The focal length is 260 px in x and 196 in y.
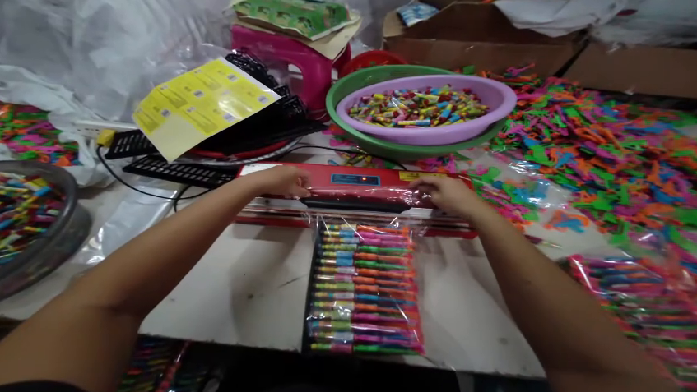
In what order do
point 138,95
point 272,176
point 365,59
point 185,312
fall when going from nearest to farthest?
point 272,176 → point 185,312 → point 138,95 → point 365,59

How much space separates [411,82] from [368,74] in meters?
0.126

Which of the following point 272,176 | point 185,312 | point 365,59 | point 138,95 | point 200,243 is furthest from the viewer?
point 365,59

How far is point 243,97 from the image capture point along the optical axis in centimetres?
45.6

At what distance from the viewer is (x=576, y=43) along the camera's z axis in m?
0.642

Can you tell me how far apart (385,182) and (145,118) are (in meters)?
0.494

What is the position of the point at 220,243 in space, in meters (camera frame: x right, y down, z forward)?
(-0.228, 0.110, 0.460)

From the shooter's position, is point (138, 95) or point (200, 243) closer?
point (200, 243)

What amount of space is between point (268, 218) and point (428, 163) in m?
0.392

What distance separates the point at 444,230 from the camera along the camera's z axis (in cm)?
47.3

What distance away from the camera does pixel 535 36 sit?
23.87 inches

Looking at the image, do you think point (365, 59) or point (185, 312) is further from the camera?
point (365, 59)

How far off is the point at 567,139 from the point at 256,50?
781 millimetres

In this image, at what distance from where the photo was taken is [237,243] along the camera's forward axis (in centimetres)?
46.6

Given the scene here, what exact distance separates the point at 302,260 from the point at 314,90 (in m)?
0.506

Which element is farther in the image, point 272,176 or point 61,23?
point 61,23

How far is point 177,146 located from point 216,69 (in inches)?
9.11

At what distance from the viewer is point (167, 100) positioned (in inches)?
17.63

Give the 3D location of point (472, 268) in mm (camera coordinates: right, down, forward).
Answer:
(211, 161, 499)

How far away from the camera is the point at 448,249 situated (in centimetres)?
51.4

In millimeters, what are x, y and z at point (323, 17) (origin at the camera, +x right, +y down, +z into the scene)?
(-49, -464, 449)

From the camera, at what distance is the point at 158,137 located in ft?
1.451

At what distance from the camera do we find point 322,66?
0.551 meters
